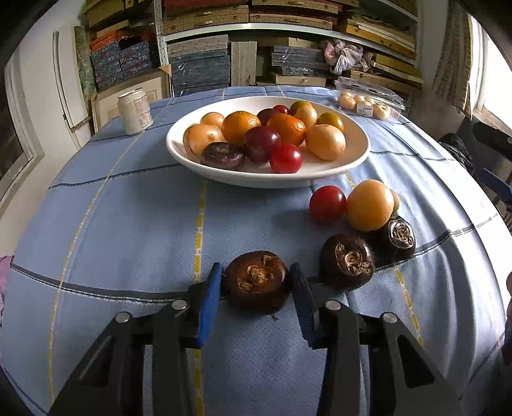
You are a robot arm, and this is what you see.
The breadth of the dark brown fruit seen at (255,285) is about 3.9 cm.
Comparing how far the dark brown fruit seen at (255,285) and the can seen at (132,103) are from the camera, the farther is the can.
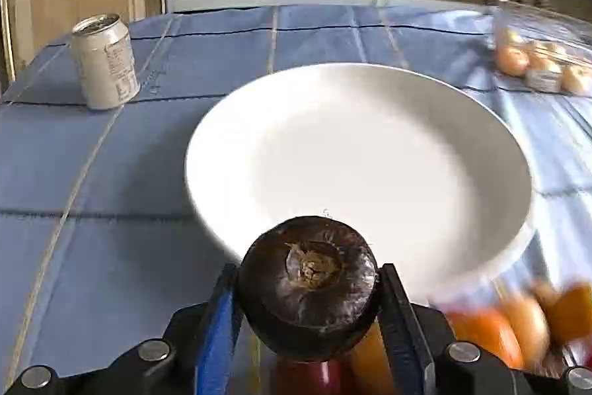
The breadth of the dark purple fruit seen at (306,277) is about 3.6 cm.
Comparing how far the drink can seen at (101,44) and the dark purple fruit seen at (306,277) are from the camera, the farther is the drink can.
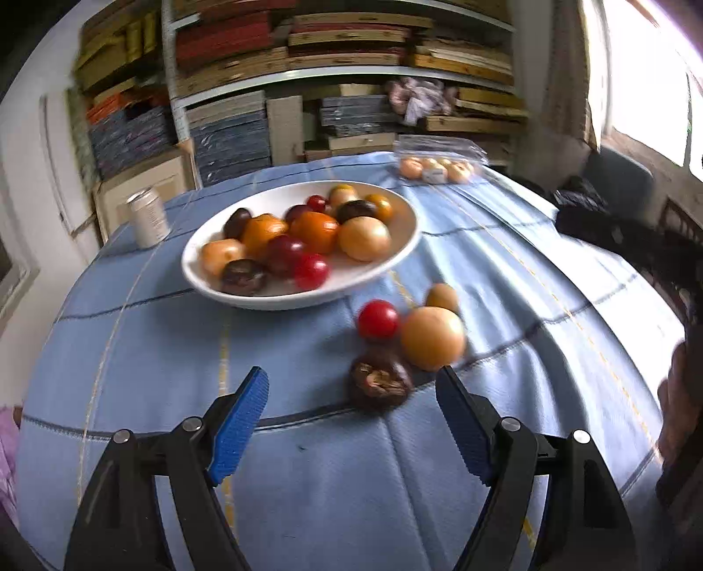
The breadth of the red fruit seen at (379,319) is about 3.0 cm.
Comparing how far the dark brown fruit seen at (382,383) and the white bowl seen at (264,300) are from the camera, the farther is the white bowl.
